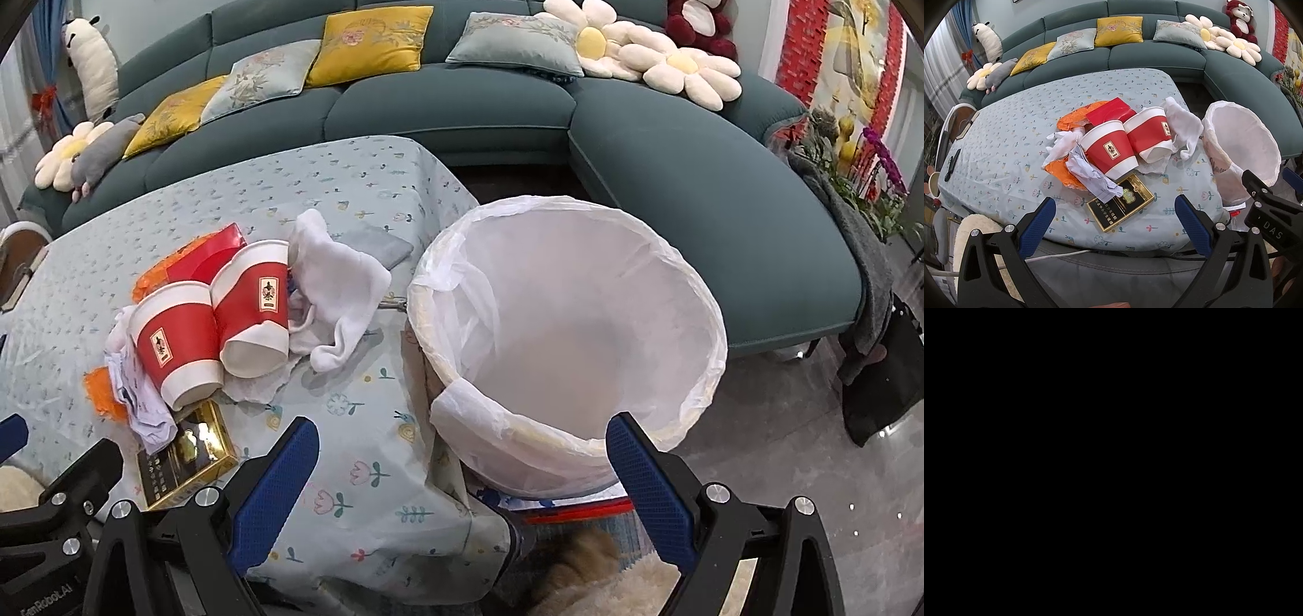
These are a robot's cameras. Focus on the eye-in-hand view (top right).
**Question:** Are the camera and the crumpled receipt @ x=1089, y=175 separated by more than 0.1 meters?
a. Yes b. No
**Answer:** a.

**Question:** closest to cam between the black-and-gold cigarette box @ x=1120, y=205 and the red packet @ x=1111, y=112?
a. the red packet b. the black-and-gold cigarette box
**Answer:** b.

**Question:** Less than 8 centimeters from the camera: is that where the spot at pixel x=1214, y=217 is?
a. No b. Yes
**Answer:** a.

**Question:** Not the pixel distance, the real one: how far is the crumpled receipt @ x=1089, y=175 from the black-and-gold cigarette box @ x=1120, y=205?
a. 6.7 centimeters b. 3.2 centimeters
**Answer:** a.

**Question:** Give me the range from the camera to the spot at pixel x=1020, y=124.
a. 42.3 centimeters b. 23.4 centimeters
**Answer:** a.

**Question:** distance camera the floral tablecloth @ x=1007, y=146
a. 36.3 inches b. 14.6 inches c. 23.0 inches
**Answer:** b.

